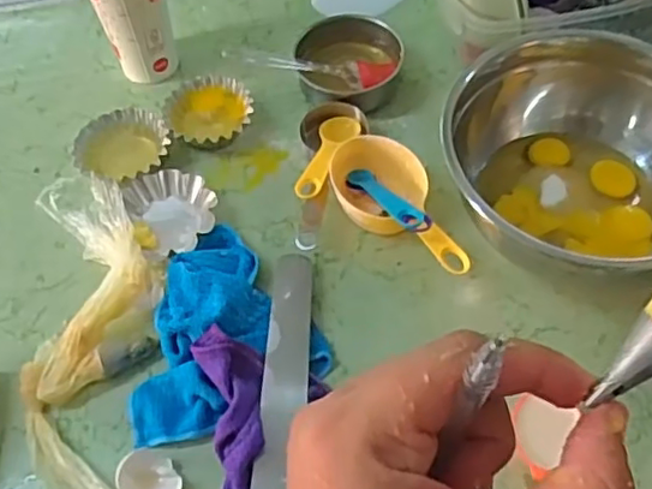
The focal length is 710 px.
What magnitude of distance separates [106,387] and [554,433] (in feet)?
1.21

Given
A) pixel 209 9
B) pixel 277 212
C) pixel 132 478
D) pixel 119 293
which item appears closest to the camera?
pixel 132 478

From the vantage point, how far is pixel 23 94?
2.626 feet

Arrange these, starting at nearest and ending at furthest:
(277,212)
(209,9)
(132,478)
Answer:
(132,478) < (277,212) < (209,9)

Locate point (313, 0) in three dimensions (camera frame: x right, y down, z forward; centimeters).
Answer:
(-1.5, -30.1, 87.3)

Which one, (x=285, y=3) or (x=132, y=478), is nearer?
(x=132, y=478)

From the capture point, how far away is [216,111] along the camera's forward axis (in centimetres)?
75.1

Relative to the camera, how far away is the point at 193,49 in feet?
2.70

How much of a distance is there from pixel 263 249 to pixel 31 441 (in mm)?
253

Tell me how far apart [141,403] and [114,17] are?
0.39 metres

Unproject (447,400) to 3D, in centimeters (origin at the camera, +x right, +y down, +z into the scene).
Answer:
(3.2, 4.1, 18.6)

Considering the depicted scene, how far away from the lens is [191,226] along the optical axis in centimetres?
68.8

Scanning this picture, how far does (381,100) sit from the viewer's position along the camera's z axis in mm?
763

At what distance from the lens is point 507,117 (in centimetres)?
61.9

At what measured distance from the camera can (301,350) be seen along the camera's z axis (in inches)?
23.61

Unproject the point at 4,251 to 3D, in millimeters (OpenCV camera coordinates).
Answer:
(-305, 7, 684)

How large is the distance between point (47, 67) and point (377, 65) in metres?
0.38

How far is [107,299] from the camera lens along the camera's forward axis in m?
0.61

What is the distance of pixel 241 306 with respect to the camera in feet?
2.00

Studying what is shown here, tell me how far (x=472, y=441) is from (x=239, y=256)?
0.46 meters

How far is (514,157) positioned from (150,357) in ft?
1.34

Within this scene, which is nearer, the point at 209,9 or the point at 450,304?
the point at 450,304

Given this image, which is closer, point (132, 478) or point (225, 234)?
point (132, 478)
